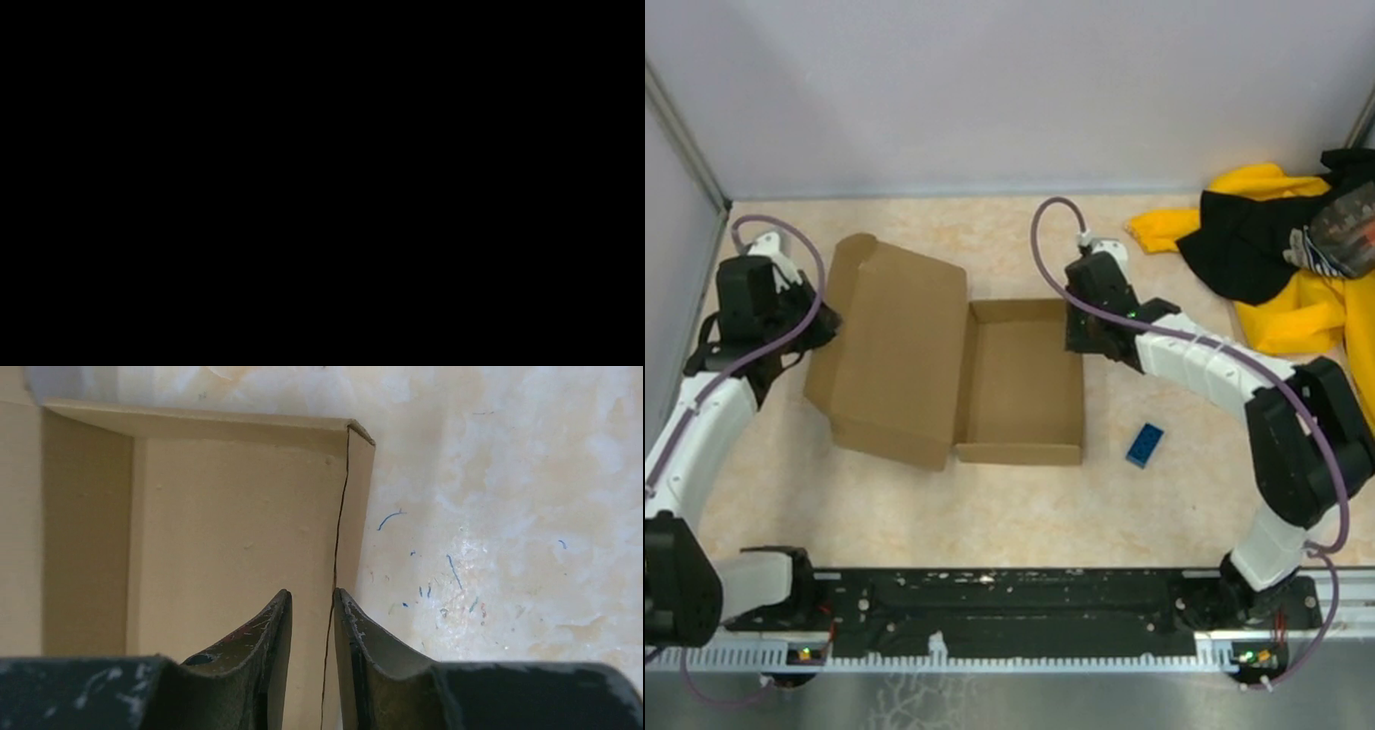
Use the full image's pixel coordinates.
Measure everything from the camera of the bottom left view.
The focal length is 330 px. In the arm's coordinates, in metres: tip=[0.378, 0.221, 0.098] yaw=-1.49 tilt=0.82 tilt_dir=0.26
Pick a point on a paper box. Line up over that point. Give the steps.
Paper box: at (228, 533)
Where the gripper would land: (334, 573)
Gap right in the image: about -0.078 m
Gap up in the image: about 0.025 m
Image right, in the arm's axes = (cos(yaw), sin(yaw)) = (cos(-1.49), sin(-1.49)) = (0.081, -0.997)
Image up, in the arm's axes = (-sin(yaw), cos(yaw)) = (0.997, 0.081)
Move = gap right * image right + gap up * image up = -0.078 * (0.081, -0.997) + 0.025 * (0.997, 0.081) = (0.019, 0.080) m
Target = tip + move = (0.378, 0.221) + (0.019, 0.080) = (0.397, 0.301) m
Distance to move = sqrt(0.019^2 + 0.080^2) = 0.082 m
Lined up before moving (within 0.02 m)? 0.082 >= 0.02, so no
